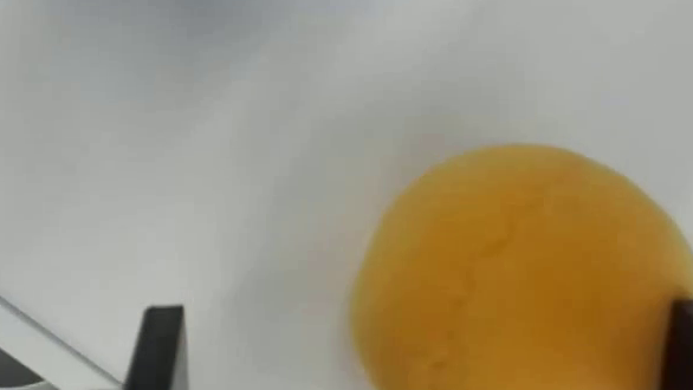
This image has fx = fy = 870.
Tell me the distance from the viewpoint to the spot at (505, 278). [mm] Looks like 157 millimetres.
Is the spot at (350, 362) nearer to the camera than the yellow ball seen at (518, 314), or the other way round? That's the yellow ball seen at (518, 314).
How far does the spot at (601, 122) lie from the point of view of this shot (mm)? It's roughly 213 millimetres from the lens.
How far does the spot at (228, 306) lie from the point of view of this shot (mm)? The depth is 202 millimetres.
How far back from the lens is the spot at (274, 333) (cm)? About 20.5 centimetres.
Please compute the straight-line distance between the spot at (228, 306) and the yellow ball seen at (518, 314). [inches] The distance is about 2.9 inches.
